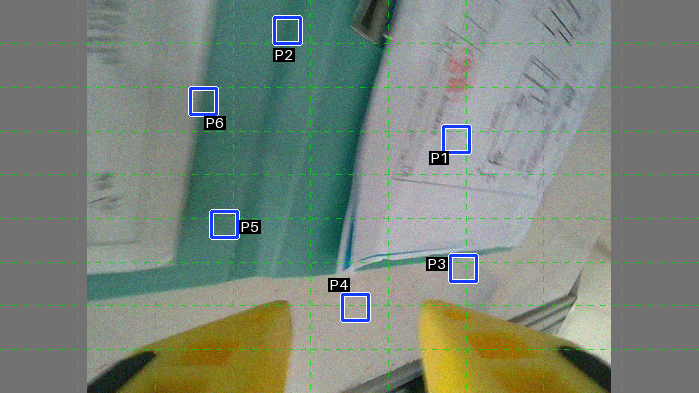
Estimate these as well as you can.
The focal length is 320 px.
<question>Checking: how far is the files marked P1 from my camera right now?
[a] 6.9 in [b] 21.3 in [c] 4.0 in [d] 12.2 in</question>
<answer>a</answer>
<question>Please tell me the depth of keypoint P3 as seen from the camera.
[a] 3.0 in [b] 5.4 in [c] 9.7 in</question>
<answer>c</answer>
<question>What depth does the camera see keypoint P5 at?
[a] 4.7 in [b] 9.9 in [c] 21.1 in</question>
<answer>a</answer>
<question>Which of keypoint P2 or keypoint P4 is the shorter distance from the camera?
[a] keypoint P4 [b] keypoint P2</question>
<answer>b</answer>
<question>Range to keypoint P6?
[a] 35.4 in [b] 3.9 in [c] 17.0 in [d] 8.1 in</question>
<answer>b</answer>
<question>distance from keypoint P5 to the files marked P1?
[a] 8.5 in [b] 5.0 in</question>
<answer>b</answer>
